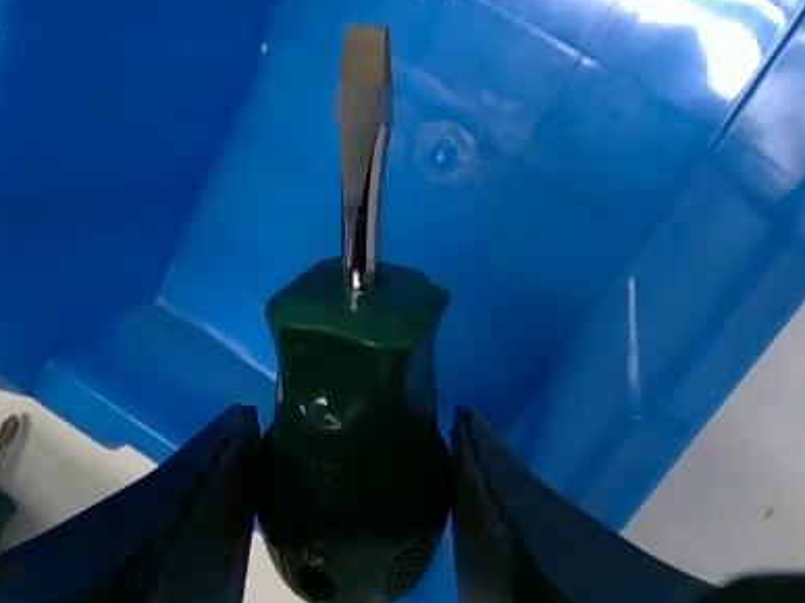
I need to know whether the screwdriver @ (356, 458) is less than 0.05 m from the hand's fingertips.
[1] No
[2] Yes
2
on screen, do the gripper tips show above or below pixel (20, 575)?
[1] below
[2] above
2
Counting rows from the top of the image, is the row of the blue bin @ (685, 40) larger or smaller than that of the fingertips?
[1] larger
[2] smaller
2
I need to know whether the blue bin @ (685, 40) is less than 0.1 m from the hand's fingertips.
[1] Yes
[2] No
2
